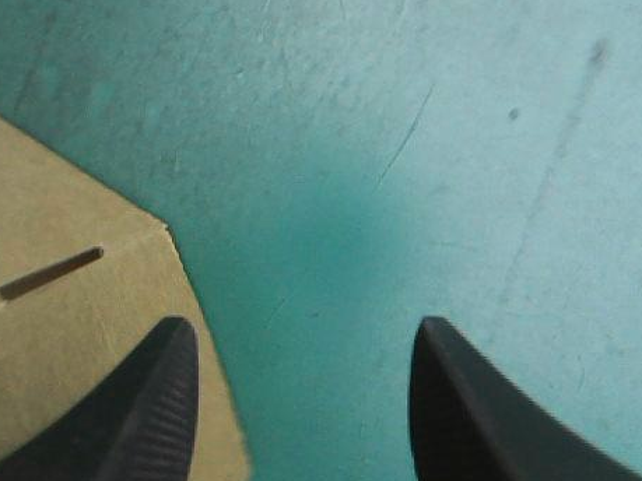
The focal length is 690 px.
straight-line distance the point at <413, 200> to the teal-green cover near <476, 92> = 4.6 cm.
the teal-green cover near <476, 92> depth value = 25.7 cm.
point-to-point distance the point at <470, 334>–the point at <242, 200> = 10.1 cm.
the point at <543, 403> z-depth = 27.2 cm.
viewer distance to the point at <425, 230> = 26.4 cm.
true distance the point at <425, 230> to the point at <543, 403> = 7.9 cm.
